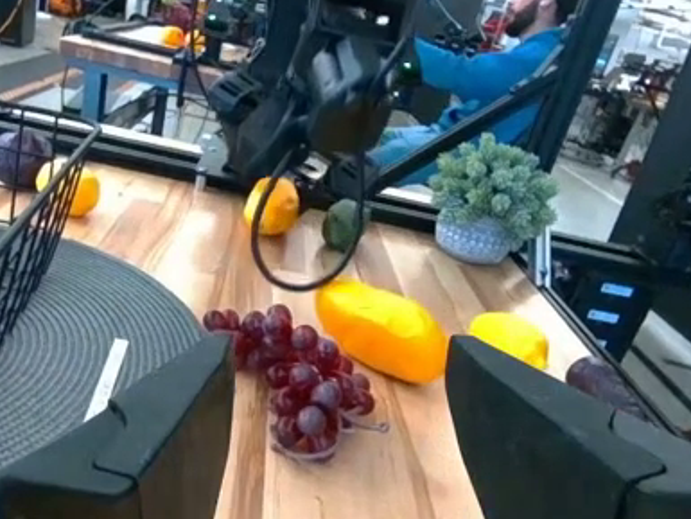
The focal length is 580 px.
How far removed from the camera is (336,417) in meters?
0.341

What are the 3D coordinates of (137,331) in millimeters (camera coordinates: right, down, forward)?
(-149, 51, 405)

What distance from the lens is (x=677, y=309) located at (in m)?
2.968

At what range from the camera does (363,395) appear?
36.4cm

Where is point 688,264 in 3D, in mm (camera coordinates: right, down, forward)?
(471, 8, 838)

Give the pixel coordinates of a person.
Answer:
[508,58]

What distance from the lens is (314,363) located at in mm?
361

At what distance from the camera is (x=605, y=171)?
4860mm

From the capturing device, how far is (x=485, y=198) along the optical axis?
0.654 m

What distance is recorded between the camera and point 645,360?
8.537 ft

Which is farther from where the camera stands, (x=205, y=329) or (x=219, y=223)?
(x=219, y=223)

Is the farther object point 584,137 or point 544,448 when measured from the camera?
point 584,137

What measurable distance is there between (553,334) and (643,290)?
330 millimetres

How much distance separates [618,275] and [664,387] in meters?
1.906

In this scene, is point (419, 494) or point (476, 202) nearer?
point (419, 494)

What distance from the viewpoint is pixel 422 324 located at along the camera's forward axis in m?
0.425

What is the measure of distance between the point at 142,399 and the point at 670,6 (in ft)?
16.327

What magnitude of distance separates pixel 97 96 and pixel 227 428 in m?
1.896
